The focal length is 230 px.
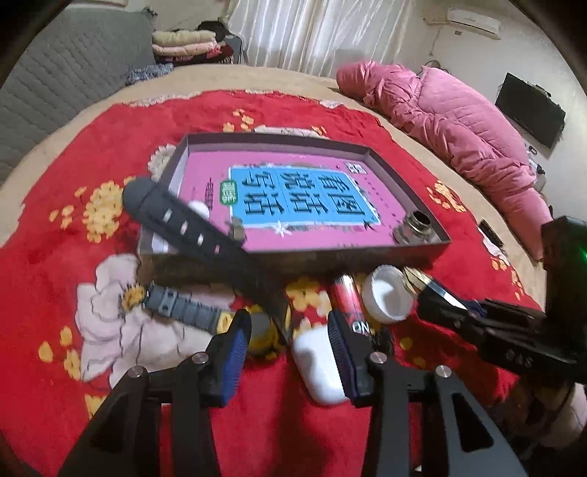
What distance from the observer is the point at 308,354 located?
0.460 feet

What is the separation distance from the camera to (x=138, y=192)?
0.066m

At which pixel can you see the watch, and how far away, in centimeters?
[205, 234], 8.8 centimeters

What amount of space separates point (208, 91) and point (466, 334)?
72.9cm

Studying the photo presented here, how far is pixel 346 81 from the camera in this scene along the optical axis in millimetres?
840

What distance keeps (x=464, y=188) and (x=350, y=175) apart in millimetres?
470

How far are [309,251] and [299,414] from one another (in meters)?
0.114

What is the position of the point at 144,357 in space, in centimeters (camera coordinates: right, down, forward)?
(-9.9, 6.7, 11.8)

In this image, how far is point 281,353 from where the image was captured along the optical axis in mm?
149

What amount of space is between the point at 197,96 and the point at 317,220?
0.513 metres

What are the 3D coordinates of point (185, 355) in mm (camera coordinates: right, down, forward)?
(-71, 66, 130)

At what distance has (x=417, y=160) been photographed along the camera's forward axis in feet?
1.659

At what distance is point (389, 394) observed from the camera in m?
0.056

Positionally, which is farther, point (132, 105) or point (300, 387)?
point (132, 105)

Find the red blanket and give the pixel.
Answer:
(51, 257)

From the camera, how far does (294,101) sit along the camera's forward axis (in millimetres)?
525

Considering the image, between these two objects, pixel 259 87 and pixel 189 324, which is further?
pixel 259 87

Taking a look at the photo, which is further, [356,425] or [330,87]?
[330,87]

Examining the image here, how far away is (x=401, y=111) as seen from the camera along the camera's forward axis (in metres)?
0.663
